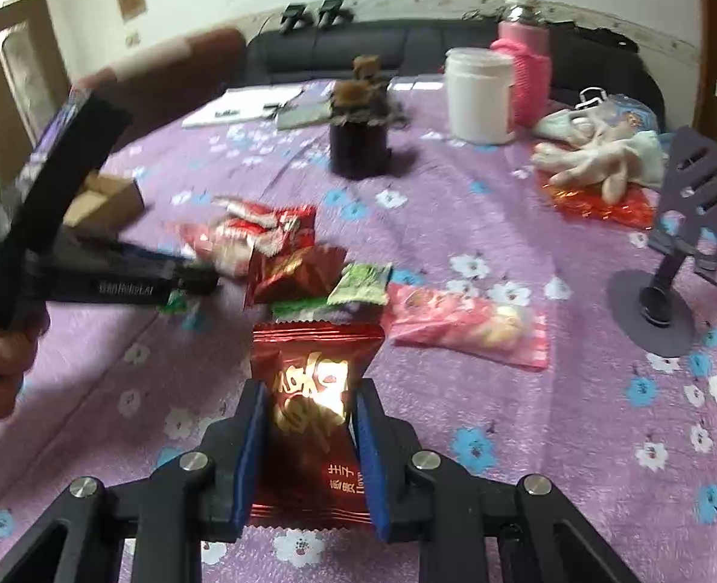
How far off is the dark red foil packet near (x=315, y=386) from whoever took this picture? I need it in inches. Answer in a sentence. From the lens, the dark red foil packet near (x=315, y=386) is about 4.4 inches away.
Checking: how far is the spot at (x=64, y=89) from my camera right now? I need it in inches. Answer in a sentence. The depth of the spot at (x=64, y=89) is 86.1 inches.
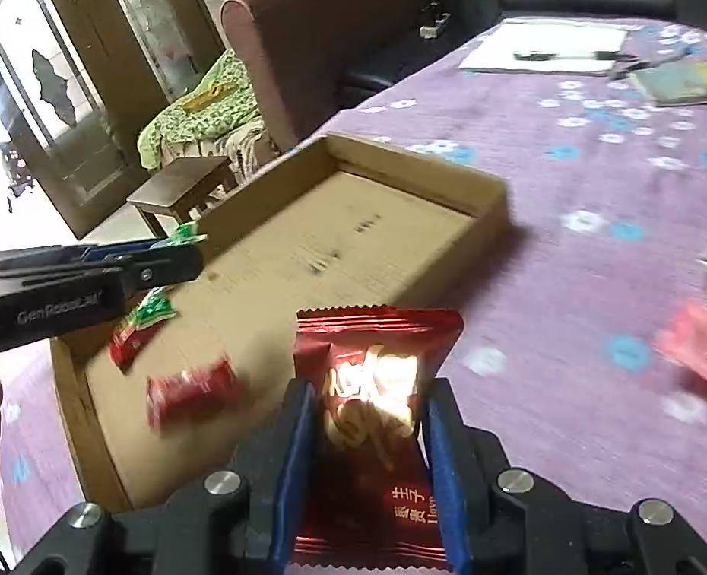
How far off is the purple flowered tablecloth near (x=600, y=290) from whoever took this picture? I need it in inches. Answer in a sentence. From the lens, the purple flowered tablecloth near (x=600, y=290) is about 9.2 inches away.
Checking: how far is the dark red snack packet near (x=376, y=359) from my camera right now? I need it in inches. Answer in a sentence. The depth of the dark red snack packet near (x=376, y=359) is 4.6 inches.
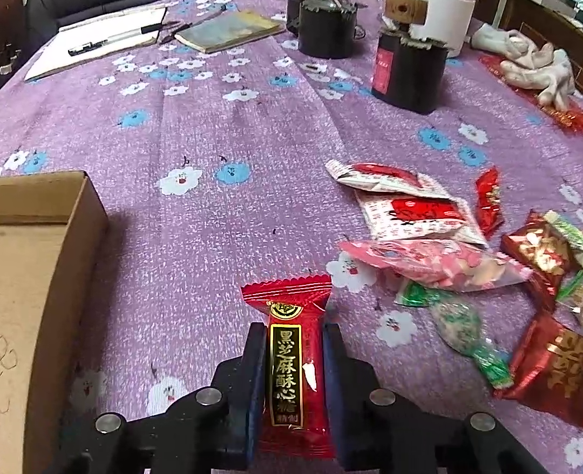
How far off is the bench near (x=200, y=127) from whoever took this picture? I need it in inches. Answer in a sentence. From the lens, the bench near (x=200, y=127) is about 8.6 inches away.
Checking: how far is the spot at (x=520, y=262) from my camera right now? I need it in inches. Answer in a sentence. The depth of the spot at (x=520, y=262) is 6.0 inches.
